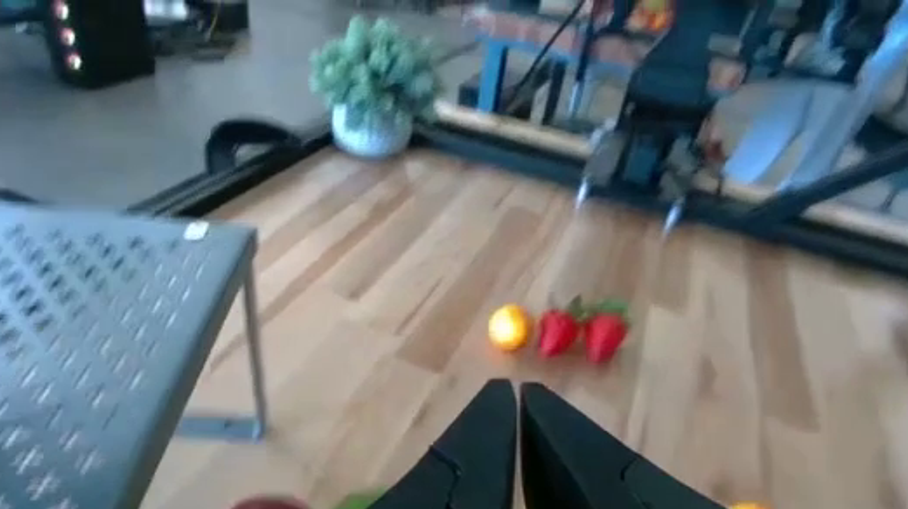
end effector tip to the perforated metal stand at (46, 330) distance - 6.8 inches
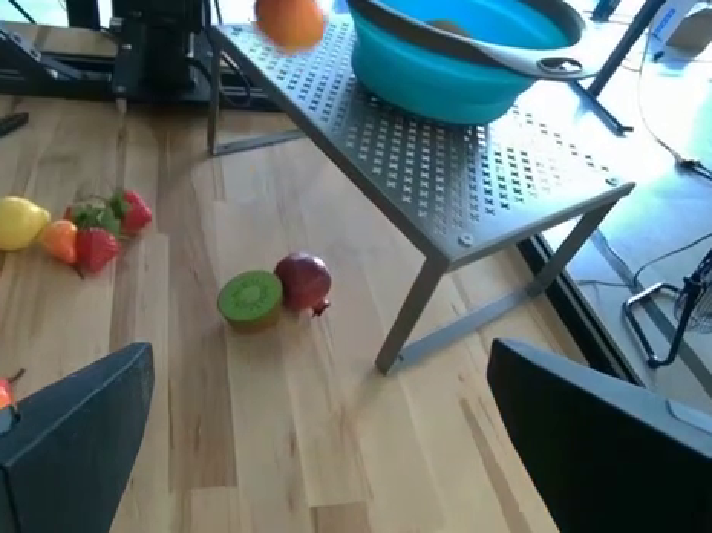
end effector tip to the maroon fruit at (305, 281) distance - 11.2 inches
